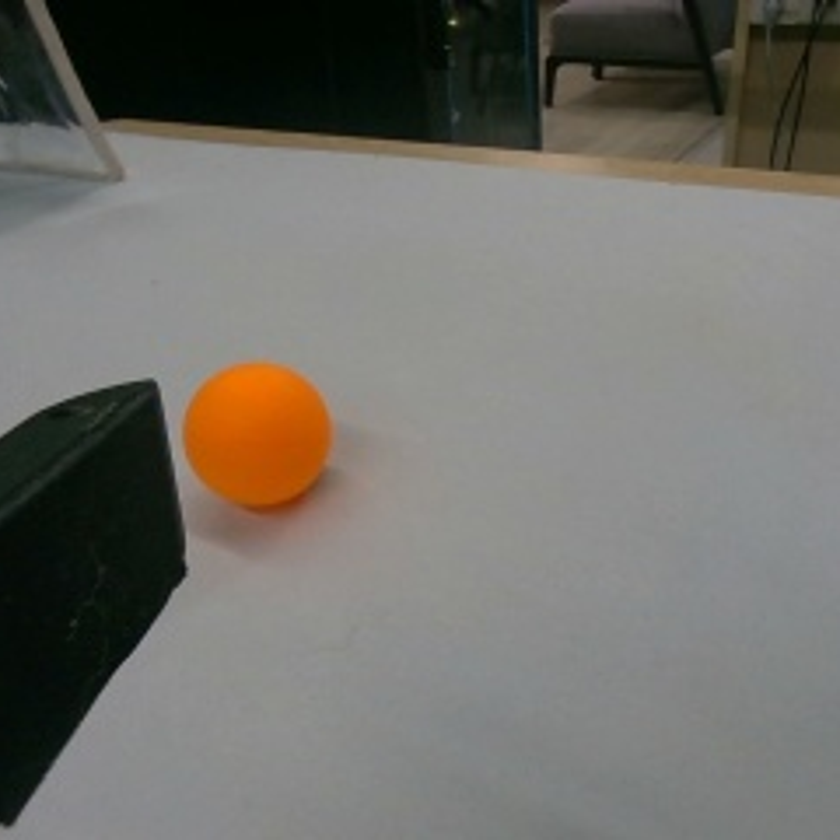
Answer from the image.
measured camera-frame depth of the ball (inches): 7.9
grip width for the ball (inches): 1.6
